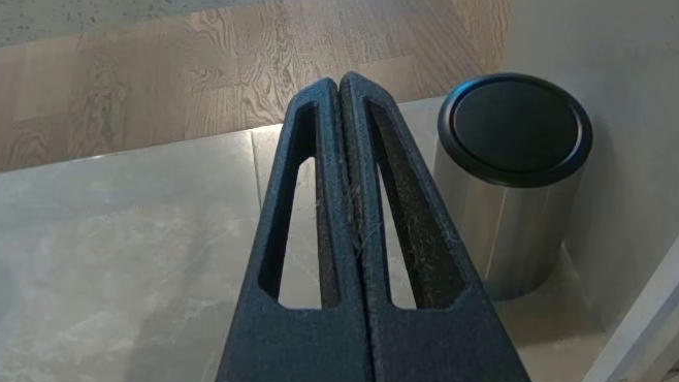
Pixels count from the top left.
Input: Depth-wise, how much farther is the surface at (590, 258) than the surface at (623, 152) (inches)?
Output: 6.5 inches
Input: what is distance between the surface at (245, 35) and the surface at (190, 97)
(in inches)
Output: 8.4 inches
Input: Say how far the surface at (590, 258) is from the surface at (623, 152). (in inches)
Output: 8.8 inches
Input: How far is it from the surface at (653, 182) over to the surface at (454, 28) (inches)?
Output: 28.5 inches
